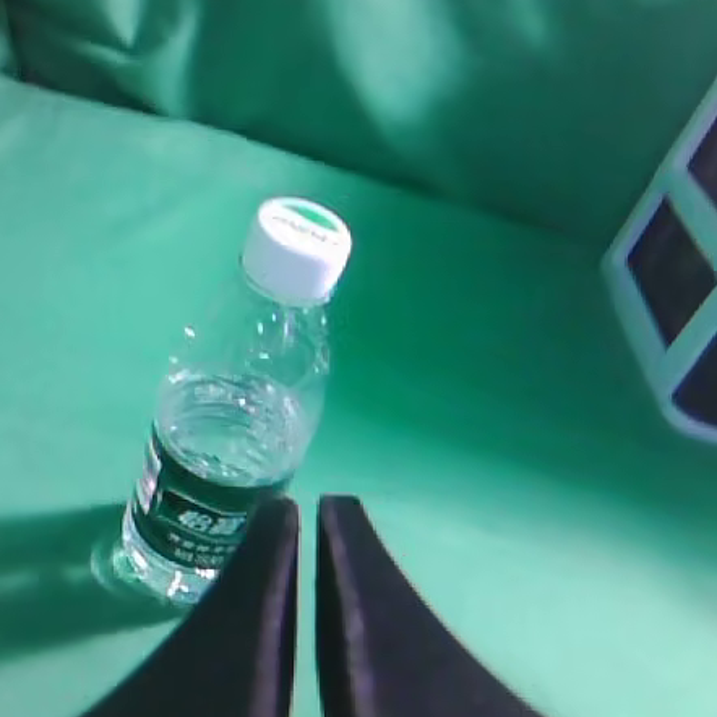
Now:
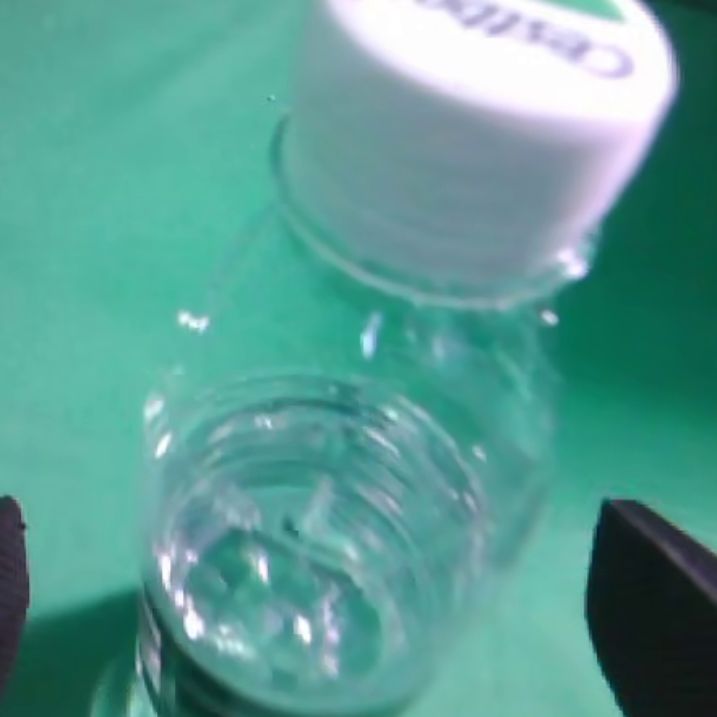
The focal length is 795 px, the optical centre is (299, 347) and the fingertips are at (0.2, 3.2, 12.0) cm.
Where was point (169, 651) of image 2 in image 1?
[164, 468]
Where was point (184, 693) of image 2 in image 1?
[165, 496]
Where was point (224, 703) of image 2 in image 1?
[188, 492]
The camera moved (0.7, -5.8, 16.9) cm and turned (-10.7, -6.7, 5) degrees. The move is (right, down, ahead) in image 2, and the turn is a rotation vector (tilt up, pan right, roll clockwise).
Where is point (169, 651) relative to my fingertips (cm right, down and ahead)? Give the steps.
Match in image 1: (164, 468)
Lens distortion: small
With the camera's turn undone = (164, 468) rotated by (10.7, 6.7, -5) degrees = (264, 325)
Parallax in y = 325 - 651 = -326 px
Pixels from centre = 325 - 347 = -22 px
Depth = (focal length * move down - pixels from centre * move ahead) / parallax = (795 * (-5.8) - (-22) * 16.9) / (-326) = (-4611 - (-371.8)) / (-326) = -4239.2 / (-326) = 13.0 cm
Right of the camera = (x - centre x) * depth / focal length = (169 - 299) * 13.0 / 795 = -2.1 cm
Down from the camera = (y - centre y) * depth / focal length = (651 - 347) * 13.0 / 795 = 5.0 cm
Offset = (right, down, depth) - fingertips = (-2.1, 5.0, 13.0) - (0.2, 3.2, 12.0) = (-2.3, 1.8, 1.0) cm
Would the fingertips close on that exact spot? no
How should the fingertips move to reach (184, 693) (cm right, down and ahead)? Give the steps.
Match in image 1: (165, 496)
Lens distortion: small
With the camera's turn undone = (165, 496) rotated by (10.7, 6.7, -5) degrees = (268, 352)
Parallax in y = 352 - 693 = -341 px
Pixels from centre = 352 - 347 = 5 px
Depth = (focal length * move down - pixels from centre * move ahead) / parallax = (795 * (-5.8) - 5 * 16.9) / (-341) = (-4611 - 84.5) / (-341) = -4695.5 / (-341) = 13.8 cm
Right of the camera = (x - centre x) * depth / focal length = (184 - 299) * 13.8 / 795 = -2.0 cm
Down from the camera = (y - centre y) * depth / focal length = (693 - 347) * 13.8 / 795 = 6.0 cm
Offset = (right, down, depth) - fingertips = (-2.0, 6.0, 13.8) - (0.2, 3.2, 12.0) = (-2.2, 2.8, 1.8) cm
Would the fingertips close on that exact spot? no
